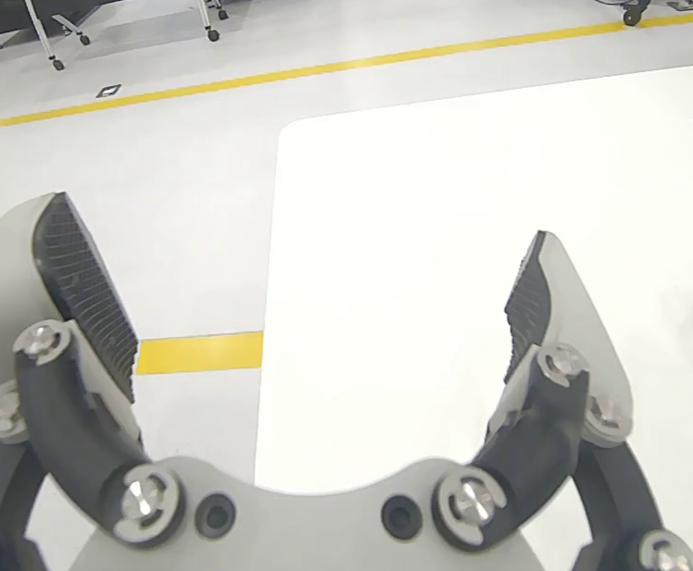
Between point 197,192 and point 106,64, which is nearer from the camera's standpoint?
point 197,192

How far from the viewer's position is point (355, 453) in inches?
11.20

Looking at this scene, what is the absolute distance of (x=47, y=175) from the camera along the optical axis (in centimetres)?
172.7

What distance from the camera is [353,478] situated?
27.7cm

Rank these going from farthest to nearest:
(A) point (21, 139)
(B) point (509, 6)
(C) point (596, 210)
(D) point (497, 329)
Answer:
(B) point (509, 6), (A) point (21, 139), (C) point (596, 210), (D) point (497, 329)

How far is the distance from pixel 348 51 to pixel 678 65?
140.6 centimetres

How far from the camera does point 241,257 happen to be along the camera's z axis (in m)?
1.338

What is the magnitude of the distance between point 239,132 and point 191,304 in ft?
2.704

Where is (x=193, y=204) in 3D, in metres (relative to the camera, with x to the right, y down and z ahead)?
(-0.541, -0.283, 1.512)

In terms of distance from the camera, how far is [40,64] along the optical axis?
2.489m

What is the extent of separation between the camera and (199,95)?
1951 mm

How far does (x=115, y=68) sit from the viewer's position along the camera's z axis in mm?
2294

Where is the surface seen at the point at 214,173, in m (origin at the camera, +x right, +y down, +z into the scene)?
(-0.494, -0.416, 1.595)

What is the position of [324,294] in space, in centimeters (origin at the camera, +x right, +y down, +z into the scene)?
(-1.7, 0.7, 34.9)

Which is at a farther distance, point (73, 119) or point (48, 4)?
point (48, 4)

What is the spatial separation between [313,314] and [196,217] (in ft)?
4.118

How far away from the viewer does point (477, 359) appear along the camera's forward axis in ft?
1.004

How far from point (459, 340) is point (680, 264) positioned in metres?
0.172

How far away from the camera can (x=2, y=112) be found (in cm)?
215.6

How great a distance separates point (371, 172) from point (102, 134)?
1930mm

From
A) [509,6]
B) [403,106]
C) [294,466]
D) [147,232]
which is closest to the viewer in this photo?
[294,466]

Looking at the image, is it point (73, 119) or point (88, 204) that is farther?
point (73, 119)

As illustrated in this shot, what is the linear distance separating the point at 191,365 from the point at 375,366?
3.070 feet
